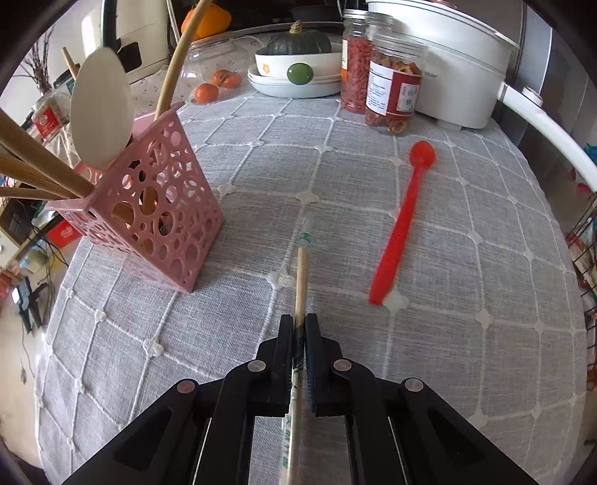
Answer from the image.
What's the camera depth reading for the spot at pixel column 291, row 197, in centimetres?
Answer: 17.4
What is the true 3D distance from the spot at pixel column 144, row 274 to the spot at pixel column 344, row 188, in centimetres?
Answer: 16.4
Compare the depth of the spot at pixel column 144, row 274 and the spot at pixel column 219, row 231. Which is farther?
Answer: spot at pixel column 219, row 231
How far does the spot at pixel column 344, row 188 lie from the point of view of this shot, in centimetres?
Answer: 17.6
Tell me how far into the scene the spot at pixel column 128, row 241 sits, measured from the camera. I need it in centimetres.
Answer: 8.5
